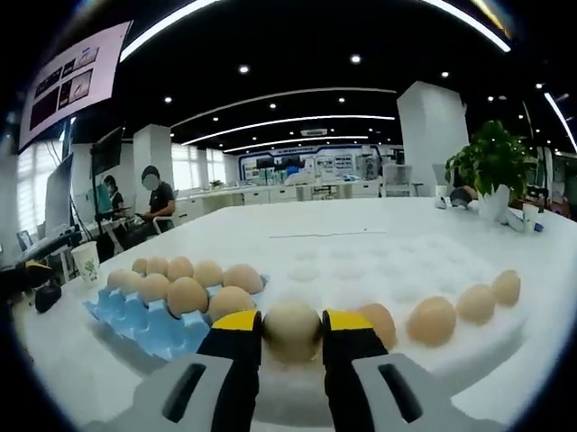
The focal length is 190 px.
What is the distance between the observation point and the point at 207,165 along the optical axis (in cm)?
585.5

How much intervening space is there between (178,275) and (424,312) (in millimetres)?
251

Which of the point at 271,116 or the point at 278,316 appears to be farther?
the point at 271,116

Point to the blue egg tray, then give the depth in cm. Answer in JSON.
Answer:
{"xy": [149, 315], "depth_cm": 12.5}

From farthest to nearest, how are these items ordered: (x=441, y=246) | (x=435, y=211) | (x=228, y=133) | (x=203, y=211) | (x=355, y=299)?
(x=228, y=133) → (x=203, y=211) → (x=435, y=211) → (x=441, y=246) → (x=355, y=299)

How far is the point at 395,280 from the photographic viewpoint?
17.3 cm

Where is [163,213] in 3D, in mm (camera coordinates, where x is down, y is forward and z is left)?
(-104, 1730, 1391)

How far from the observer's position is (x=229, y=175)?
19.621ft

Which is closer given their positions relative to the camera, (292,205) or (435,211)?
(435,211)

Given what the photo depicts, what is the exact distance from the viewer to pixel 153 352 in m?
0.095

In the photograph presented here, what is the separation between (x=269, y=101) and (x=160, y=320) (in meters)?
4.829

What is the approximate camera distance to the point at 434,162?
238.6 centimetres

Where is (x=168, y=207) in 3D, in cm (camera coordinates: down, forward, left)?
(-17.5, 178.0, 136.5)

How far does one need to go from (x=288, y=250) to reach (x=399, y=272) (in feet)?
0.734

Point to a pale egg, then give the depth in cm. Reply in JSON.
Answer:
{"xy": [291, 329], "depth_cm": 9.3}

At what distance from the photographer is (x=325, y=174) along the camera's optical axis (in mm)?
3359

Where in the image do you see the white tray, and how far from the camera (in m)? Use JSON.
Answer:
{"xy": [361, 270], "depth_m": 0.206}

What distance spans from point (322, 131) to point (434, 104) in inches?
142.47

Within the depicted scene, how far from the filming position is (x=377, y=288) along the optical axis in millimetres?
166

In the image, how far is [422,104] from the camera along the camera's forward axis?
2.215 m

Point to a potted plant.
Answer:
(496, 166)
